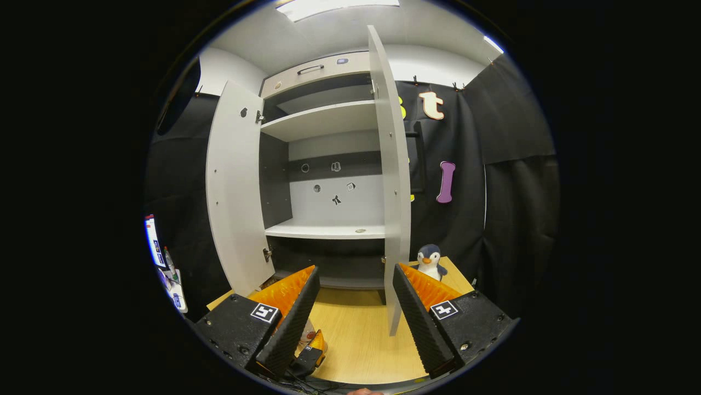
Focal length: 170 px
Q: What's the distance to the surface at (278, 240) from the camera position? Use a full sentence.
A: The depth of the surface at (278, 240) is 72.5cm.
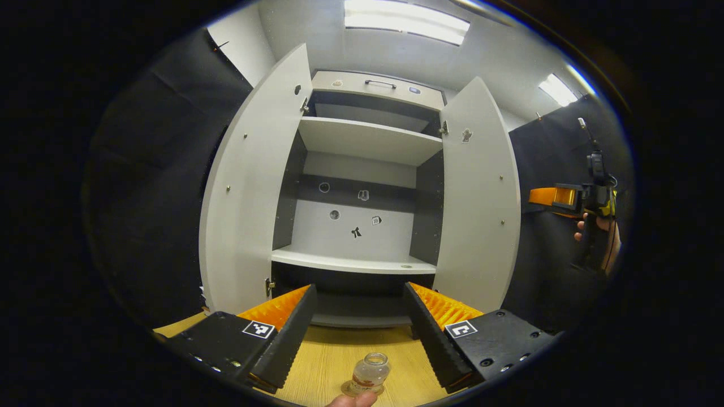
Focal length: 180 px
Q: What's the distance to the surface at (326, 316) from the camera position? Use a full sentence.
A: The depth of the surface at (326, 316) is 43.2cm.
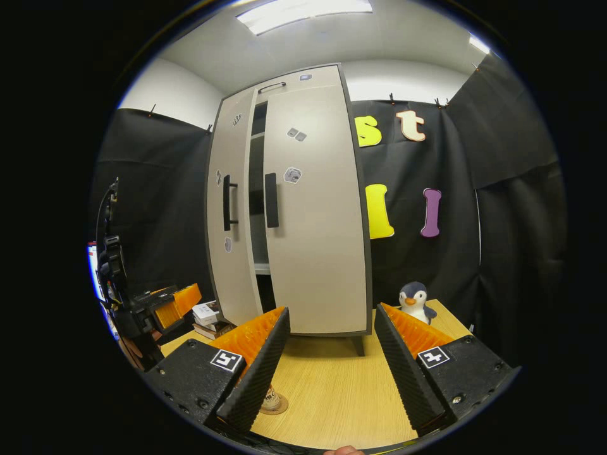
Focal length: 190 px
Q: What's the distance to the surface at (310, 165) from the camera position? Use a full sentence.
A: The depth of the surface at (310, 165) is 42.8cm.
